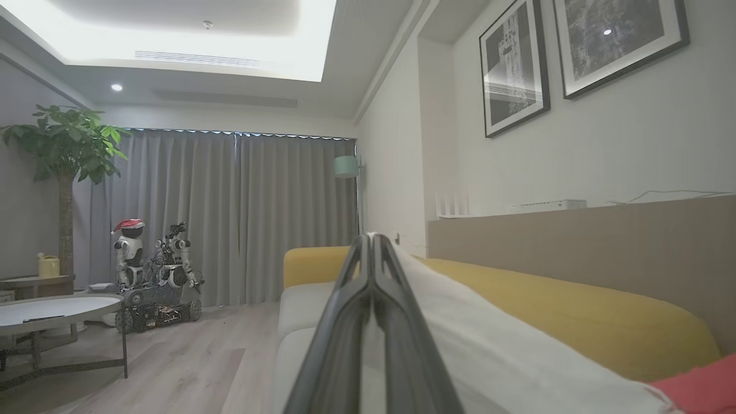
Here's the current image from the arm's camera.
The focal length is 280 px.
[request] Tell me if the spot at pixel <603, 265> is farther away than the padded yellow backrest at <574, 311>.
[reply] yep
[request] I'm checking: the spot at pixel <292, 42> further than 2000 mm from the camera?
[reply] yep
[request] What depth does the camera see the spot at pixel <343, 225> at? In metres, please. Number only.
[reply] 3.657
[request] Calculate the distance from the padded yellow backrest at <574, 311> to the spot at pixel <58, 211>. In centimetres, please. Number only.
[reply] 358.2
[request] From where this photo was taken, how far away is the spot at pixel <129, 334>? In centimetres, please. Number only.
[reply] 227.8
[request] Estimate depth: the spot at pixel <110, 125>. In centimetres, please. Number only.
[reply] 302.6
